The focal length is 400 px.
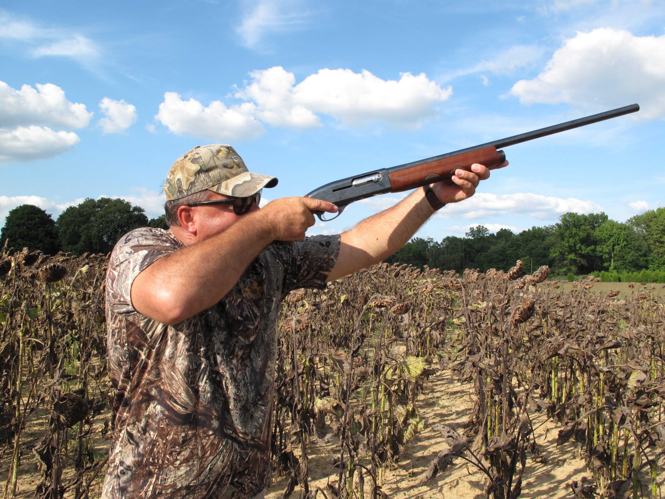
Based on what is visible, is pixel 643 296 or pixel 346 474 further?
pixel 643 296

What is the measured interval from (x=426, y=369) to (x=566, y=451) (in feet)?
5.90

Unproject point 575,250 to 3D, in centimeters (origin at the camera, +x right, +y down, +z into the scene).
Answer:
(3740, 14, 6209)

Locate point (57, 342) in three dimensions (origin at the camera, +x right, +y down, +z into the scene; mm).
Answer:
(-2567, 865, 3764)

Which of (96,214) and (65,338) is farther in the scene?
(96,214)

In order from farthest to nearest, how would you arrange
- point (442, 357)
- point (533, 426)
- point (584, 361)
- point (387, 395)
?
1. point (442, 357)
2. point (533, 426)
3. point (387, 395)
4. point (584, 361)

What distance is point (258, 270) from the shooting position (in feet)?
5.70

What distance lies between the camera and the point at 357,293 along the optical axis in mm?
8867

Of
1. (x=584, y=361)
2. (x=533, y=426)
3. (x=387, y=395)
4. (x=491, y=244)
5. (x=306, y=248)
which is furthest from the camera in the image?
(x=491, y=244)

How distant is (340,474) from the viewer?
103 inches

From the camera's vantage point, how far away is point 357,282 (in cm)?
956

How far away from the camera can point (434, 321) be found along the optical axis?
6992mm

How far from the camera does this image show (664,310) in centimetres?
834

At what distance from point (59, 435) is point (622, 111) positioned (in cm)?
399

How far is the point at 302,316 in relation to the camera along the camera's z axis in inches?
133

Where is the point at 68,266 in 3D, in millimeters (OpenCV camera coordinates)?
(-6117, 401, 9375)

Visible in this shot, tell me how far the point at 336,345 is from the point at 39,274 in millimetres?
4486

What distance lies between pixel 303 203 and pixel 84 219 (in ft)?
175

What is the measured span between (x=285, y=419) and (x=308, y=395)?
59 centimetres

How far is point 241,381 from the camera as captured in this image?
1544 mm

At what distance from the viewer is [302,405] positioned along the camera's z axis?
3574 millimetres

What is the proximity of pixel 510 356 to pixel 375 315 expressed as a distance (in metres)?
4.83

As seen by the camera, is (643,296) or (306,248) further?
(643,296)
